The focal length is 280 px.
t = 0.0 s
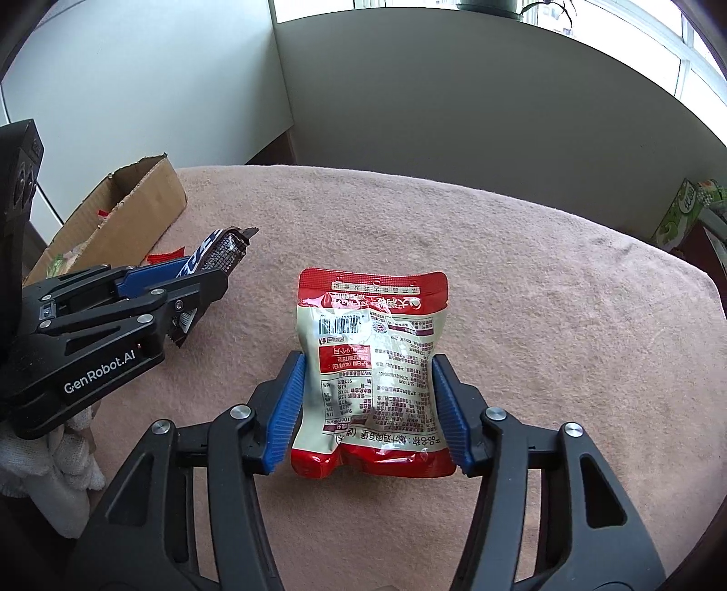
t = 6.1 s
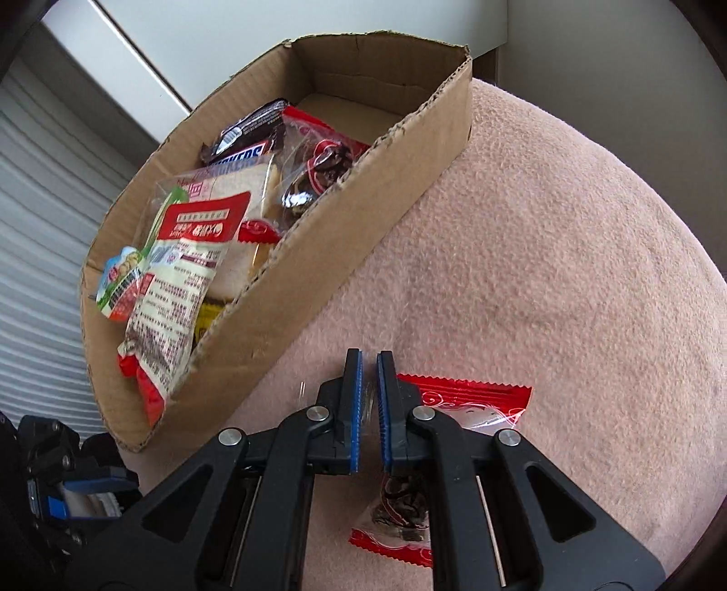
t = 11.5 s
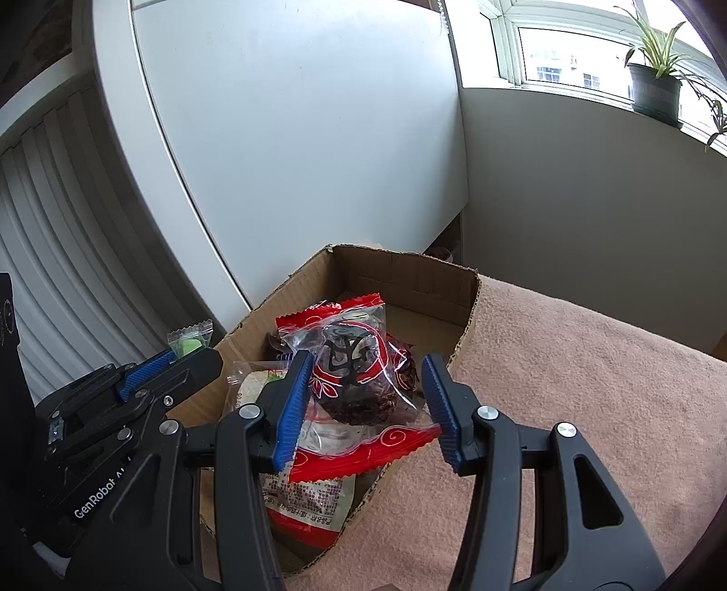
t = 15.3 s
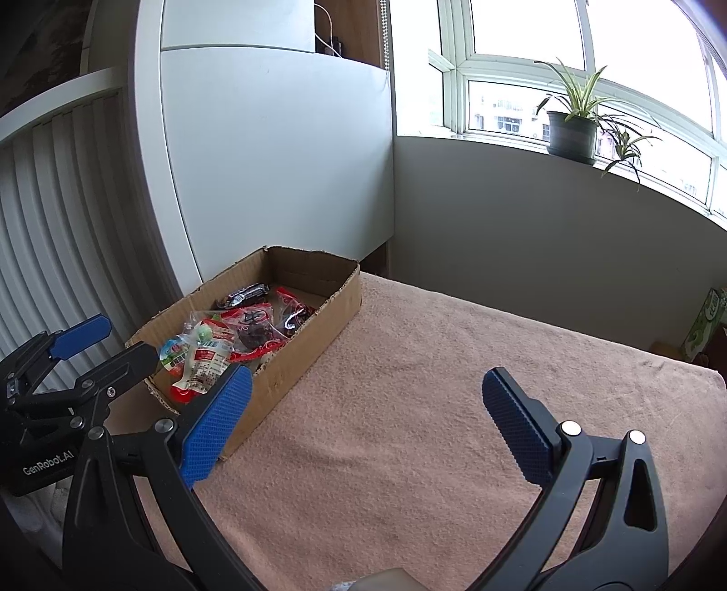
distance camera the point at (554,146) 52.9 cm
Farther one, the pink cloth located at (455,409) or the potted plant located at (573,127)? the potted plant
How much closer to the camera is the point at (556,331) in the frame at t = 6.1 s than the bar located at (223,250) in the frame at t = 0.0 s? 4.7 cm
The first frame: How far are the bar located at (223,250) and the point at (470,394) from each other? 14.9 cm
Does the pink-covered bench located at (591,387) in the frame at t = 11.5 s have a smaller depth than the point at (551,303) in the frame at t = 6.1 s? no
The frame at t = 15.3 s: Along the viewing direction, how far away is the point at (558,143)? 51.1 cm
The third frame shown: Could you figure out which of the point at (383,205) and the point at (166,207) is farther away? the point at (383,205)
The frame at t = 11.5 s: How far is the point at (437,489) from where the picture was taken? 14.7 cm
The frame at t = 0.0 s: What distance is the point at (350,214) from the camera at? 21.0 cm
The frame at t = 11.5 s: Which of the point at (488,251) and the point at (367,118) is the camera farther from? the point at (488,251)
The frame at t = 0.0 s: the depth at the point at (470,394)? 8.5 cm
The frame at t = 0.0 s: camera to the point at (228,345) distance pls 15.2 cm
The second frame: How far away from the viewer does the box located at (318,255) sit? 9.6 cm
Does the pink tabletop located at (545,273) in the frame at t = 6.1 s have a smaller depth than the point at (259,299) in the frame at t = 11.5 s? yes
